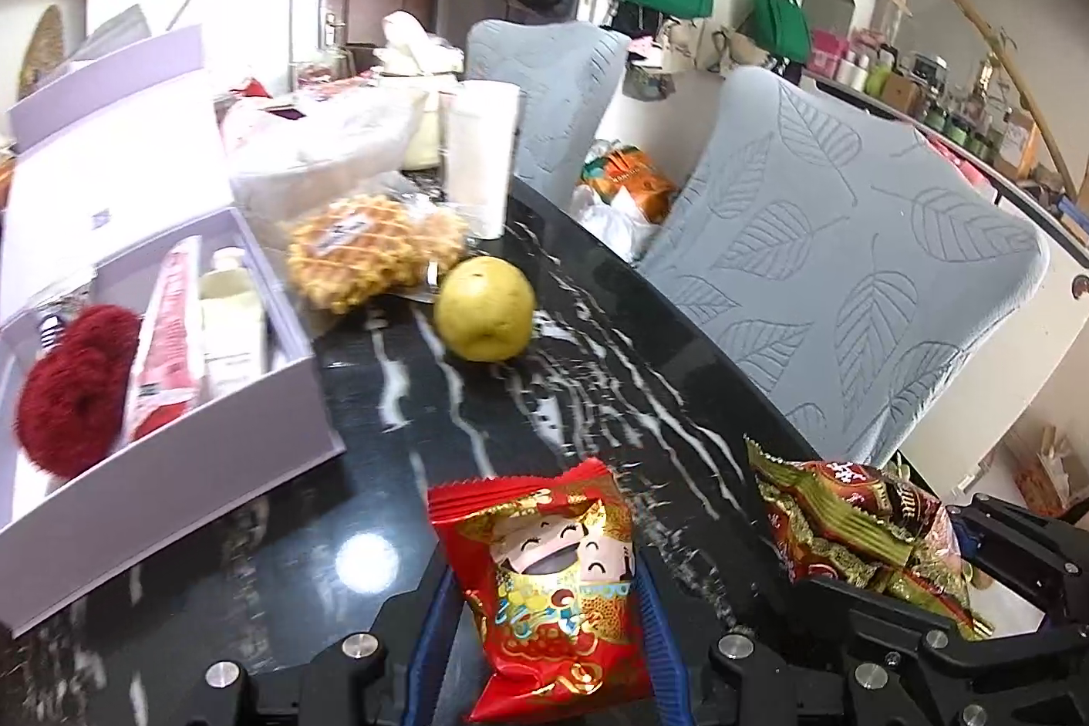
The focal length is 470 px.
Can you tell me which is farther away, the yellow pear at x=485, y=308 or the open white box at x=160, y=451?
The yellow pear.
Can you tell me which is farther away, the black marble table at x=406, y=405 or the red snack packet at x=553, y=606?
The black marble table.
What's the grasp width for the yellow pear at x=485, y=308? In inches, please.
2.1 inches.
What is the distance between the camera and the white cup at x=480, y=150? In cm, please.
30.9 centimeters.
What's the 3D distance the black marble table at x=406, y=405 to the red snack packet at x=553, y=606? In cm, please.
16.3 centimeters.
